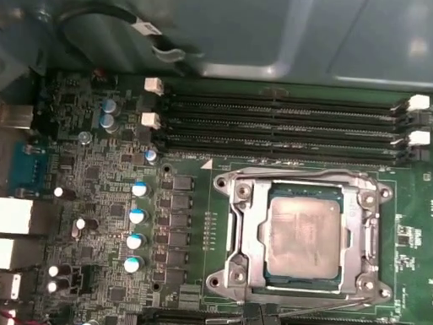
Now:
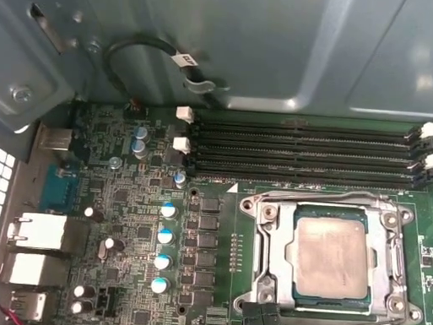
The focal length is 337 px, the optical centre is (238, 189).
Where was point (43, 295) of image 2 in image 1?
[18, 276]
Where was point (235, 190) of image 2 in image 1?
[209, 166]
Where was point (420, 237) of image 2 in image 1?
[398, 216]
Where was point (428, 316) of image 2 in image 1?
[397, 294]
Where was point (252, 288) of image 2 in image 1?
[225, 266]
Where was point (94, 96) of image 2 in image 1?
[58, 63]
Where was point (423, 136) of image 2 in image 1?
[410, 109]
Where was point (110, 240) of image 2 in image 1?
[81, 220]
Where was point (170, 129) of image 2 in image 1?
[140, 101]
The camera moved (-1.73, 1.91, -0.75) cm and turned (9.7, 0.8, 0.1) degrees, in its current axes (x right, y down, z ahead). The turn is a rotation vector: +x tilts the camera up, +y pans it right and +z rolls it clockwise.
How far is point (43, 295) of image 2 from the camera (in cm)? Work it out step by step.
Match in image 1: (18, 276)
Lens distortion: small
Corrected for the turn = (18, 276) rotated by (-9.7, -0.8, -0.1) degrees = (-2, 342)
Parallax in y = 342 − 295 = 47 px
Pixels from centre = 342 − 189 = 153 px
Depth = (focal length × move down − pixels from centre × move ahead) ÷ parallax = (337 × 1.91 − 153 × (-0.75)) ÷ 47 = (643.67 − (-114.75)) ÷ 47 = 758.42 ÷ 47 = 16.1 cm
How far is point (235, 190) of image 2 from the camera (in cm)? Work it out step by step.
Match in image 1: (209, 166)
Lens distortion: small
Corrected for the turn = (209, 166) rotated by (-9.7, -0.8, -0.1) degrees = (204, 223)
Parallax in y = 223 − 190 = 33 px
Pixels from centre = 223 − 189 = 34 px
Depth = (focal length × move down − pixels from centre × move ahead) ÷ parallax = (337 × 1.91 − 34 × (-0.75)) ÷ 33 = (643.67 − (-25.5)) ÷ 33 = 669.17 ÷ 33 = 20.3 cm
